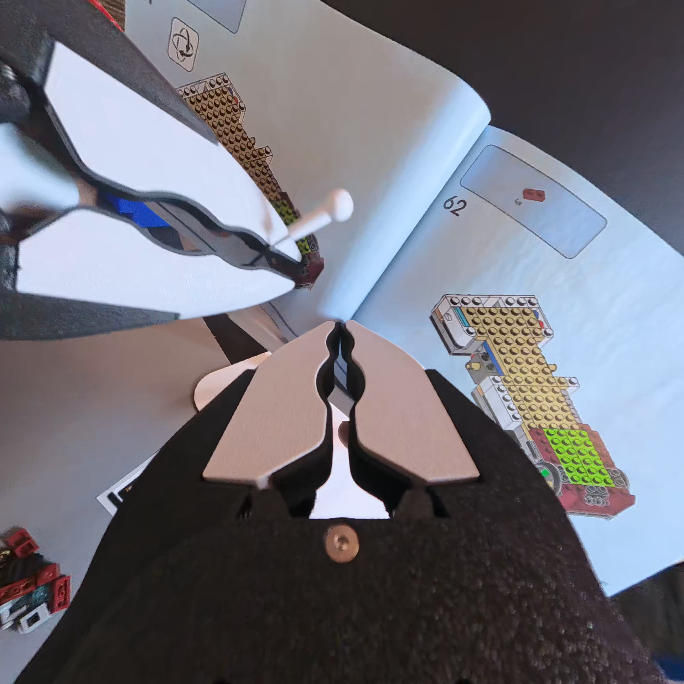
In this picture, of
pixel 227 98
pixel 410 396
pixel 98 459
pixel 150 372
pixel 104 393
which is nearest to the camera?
pixel 410 396

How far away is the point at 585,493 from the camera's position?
0.13m

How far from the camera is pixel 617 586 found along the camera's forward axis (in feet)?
0.42

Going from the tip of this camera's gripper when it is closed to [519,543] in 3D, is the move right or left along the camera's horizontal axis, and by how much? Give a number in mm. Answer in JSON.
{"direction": "right", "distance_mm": 33}

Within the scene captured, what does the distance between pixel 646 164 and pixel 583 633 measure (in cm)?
14.0

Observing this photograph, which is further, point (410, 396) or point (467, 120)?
point (467, 120)

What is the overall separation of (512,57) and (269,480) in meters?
0.17

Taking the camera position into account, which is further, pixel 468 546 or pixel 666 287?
pixel 666 287

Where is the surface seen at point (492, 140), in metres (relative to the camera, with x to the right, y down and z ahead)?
(0.061, -0.081, 0.116)

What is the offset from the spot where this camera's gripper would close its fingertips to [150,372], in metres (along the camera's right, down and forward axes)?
(-0.185, 0.037, 0.133)

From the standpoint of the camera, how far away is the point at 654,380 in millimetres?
110

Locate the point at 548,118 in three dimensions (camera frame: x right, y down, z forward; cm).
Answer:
(7.8, -8.5, 10.8)

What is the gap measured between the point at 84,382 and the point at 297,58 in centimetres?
28.6

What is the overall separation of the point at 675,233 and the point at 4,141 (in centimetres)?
21.5

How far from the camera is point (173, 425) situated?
0.26 m

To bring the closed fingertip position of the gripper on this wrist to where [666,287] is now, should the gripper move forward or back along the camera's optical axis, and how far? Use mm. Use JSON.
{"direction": "back", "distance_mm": 39}

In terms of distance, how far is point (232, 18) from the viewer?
0.462ft

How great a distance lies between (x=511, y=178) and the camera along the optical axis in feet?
0.38

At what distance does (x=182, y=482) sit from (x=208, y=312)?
6.8cm

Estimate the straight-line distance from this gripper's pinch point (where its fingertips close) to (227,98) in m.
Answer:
0.14

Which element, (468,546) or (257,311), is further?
(257,311)

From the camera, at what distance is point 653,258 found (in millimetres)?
105

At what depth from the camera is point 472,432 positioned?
74 millimetres

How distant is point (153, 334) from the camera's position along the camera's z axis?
30.3 centimetres

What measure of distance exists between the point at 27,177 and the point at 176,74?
4.97 inches

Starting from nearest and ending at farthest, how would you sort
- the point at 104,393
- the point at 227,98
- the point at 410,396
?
the point at 410,396
the point at 227,98
the point at 104,393

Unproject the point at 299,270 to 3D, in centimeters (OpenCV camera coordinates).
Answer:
(-2.2, -3.6, 14.5)
